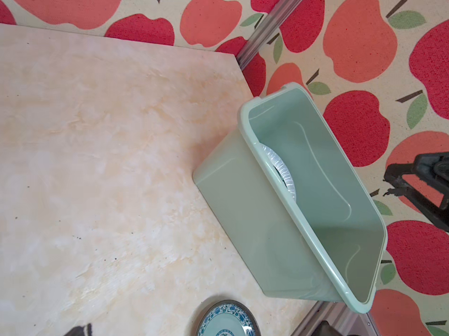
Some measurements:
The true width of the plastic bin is 11.7 inches.
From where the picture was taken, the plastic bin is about 13.7 inches away.
